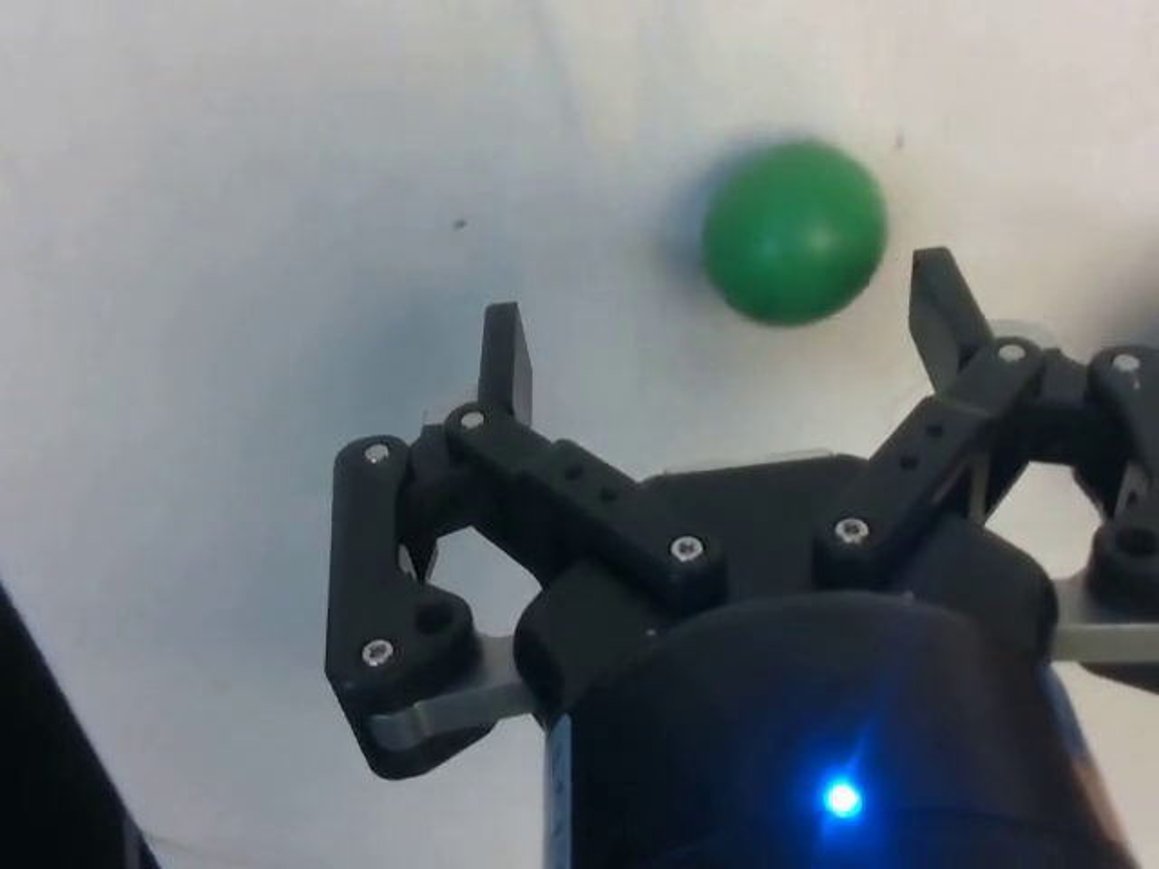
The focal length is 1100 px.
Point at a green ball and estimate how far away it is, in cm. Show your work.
Pixel: (794, 227)
Edges: (729, 301), (863, 167)
Apparent span = √((863 − 729)² + (301 − 167)²) = 190 px
True span ≈ 4.3 cm
Depth = focal length × true span / apparent span = 1100 × 4.3 / 190 = 24.9 cm
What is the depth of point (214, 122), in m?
0.277
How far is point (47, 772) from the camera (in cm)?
47.8
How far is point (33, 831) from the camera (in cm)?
50.8
